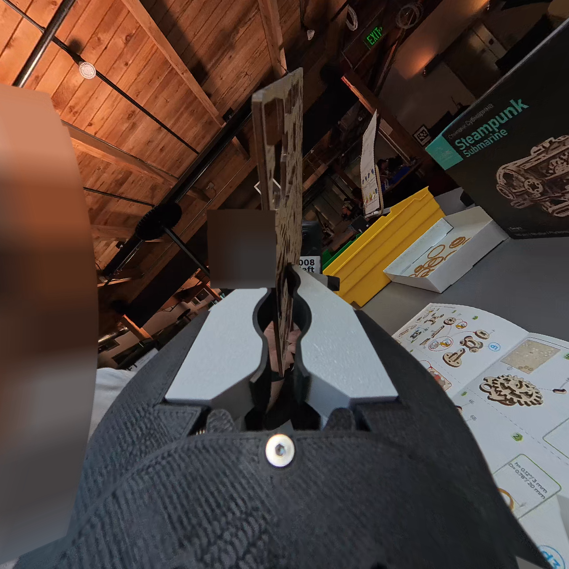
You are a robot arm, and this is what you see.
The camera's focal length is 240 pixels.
Operator: Distance between the surface at column 118, row 140 and the surface at column 553, row 411 please
Robot: 3.94 m
Operator: Let me know the depth of the surface at column 553, row 411.
Robot: 0.15 m
Operator: Out of the surface at column 303, row 3 and the surface at column 81, row 57, which is closer in?
Robot: the surface at column 81, row 57
Operator: farther from camera: the surface at column 111, row 235 or the surface at column 218, row 342?
Robot: the surface at column 111, row 235
